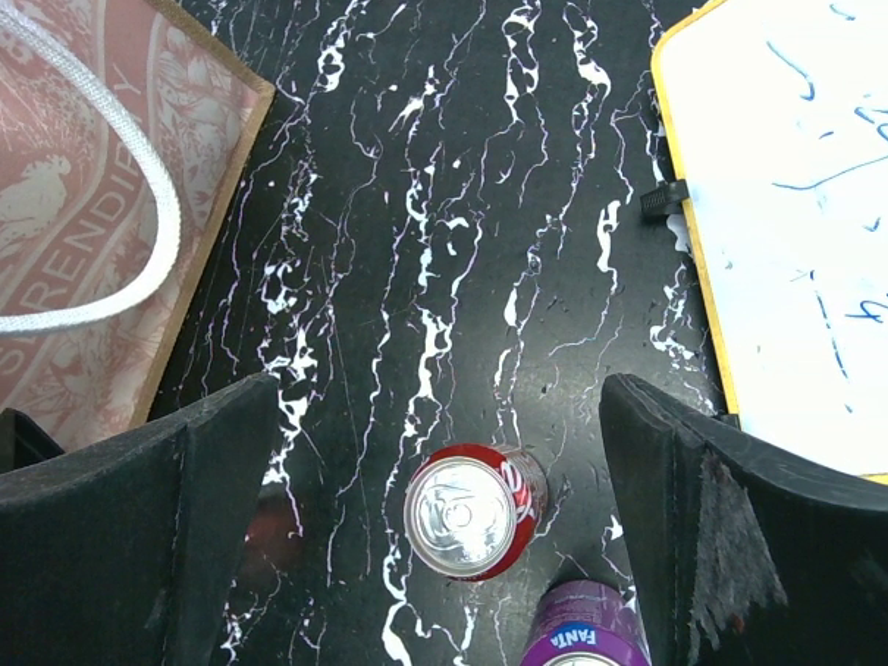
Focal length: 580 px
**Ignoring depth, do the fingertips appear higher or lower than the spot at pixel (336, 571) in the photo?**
higher

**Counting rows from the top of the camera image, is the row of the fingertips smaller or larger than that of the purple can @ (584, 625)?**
smaller

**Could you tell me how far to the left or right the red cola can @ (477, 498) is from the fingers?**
right by 0.5 inches

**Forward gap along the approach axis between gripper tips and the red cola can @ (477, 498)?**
approximately 1.0 inches

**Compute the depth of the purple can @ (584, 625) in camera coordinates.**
approximately 10.4 inches

